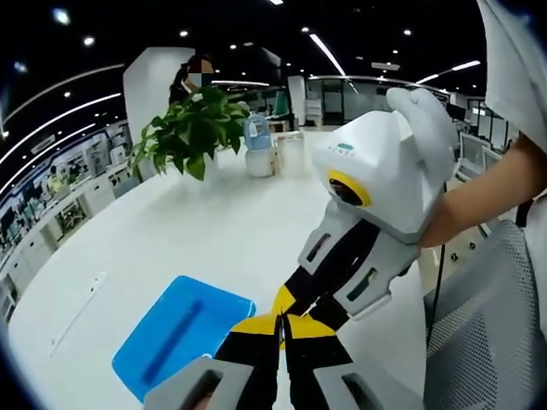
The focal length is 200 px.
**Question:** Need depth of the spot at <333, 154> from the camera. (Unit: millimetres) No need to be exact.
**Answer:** 95

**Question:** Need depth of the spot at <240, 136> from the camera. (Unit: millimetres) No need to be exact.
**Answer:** 589

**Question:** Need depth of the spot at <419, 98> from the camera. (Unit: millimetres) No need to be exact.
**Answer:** 71

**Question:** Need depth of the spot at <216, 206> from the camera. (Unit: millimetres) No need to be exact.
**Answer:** 514

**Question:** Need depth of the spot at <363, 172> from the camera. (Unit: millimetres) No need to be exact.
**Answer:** 84

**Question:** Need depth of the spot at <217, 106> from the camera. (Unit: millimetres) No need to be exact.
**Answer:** 499

